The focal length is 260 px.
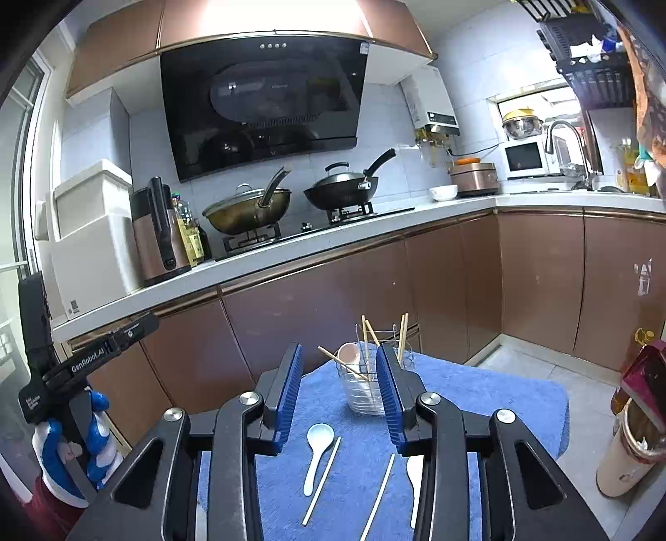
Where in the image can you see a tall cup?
(629,454)

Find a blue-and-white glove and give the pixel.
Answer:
[54, 450]

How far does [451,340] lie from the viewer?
98.4 cm

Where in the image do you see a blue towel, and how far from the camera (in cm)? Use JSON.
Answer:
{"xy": [479, 395], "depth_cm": 42.9}

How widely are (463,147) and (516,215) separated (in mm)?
924

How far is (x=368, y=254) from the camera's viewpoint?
2.457 feet

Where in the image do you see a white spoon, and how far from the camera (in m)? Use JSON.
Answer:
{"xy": [317, 450], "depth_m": 0.394}

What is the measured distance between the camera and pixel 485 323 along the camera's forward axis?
3.580ft

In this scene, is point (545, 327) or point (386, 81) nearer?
point (545, 327)

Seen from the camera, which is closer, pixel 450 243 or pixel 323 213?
pixel 450 243

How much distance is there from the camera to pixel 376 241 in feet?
2.476

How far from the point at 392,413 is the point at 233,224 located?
844 mm

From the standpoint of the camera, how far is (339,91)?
0.893 meters

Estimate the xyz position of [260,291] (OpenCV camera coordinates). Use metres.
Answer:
(-0.198, 0.019, 0.631)

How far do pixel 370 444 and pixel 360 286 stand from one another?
0.455 m

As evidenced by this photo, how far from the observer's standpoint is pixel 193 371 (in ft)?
1.894

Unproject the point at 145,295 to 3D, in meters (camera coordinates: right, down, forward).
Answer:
(-0.472, 0.029, 0.496)

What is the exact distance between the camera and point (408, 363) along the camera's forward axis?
0.425m

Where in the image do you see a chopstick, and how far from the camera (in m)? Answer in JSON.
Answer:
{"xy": [323, 479], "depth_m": 0.331}

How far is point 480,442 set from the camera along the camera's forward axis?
0.063m

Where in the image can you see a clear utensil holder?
[362,391]

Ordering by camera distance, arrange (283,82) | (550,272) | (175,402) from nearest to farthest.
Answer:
(175,402) < (283,82) < (550,272)

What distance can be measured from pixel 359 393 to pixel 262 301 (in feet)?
1.106
